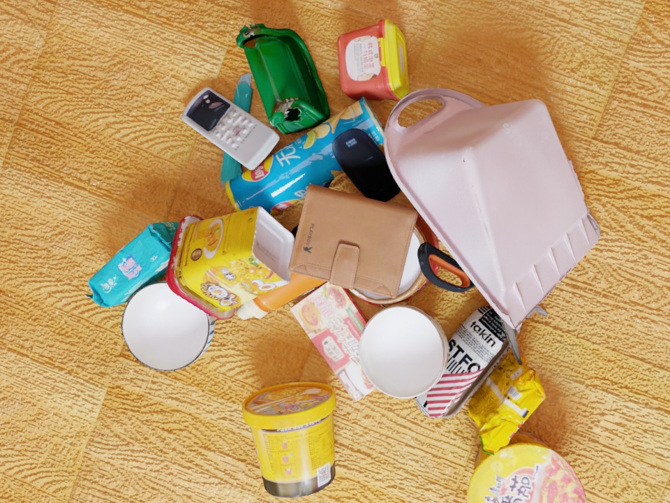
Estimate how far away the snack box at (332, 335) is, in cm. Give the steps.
Endpoints: (307, 294), (374, 390)
Physical size ≈ 15.5 cm
Size in pixels = √((374 − 307)² + (390 − 294)²) = 117 px
Focal length ≈ 640 px
Distance from the camera = focal length × physical size ÷ size in pixels = 640 × 15.5 ÷ 117 = 84.8 cm
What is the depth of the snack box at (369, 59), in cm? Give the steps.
Endpoints: (380, 20), (380, 99)
Physical size ≈ 10.1 cm
Size in pixels = 99 − 20 = 79 px
Distance from the camera = focal length × physical size ÷ size in pixels = 640 × 10.1 ÷ 79 = 81.8 cm
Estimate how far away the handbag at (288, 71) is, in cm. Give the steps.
Endpoints: (261, 23), (304, 129)
Physical size ≈ 14.4 cm
Size in pixels = √((304 − 261)² + (129 − 23)²) = 114 px
Distance from the camera = focal length × physical size ÷ size in pixels = 640 × 14.4 ÷ 114 = 80.8 cm
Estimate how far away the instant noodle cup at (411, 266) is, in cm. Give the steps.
Endpoints: (427, 224), (359, 298)
Physical size ≈ 12.6 cm
Size in pixels = √((427 − 359)² + (298 − 224)²) = 100 px
Distance from the camera = focal length × physical size ÷ size in pixels = 640 × 12.6 ÷ 100 = 80.6 cm
